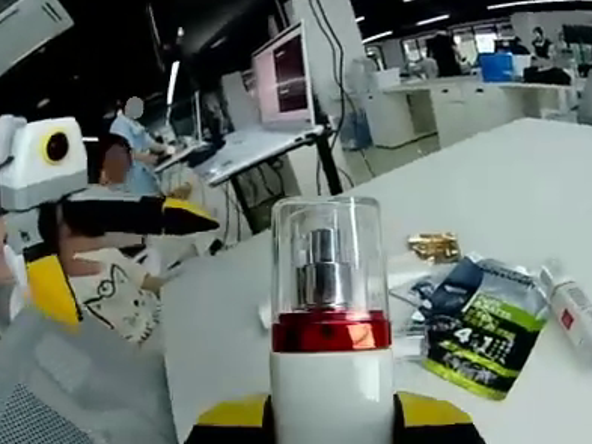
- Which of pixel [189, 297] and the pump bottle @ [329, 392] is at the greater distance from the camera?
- pixel [189, 297]
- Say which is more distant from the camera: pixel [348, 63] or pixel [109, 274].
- pixel [348, 63]
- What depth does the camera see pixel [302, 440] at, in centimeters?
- 7.6 centimeters
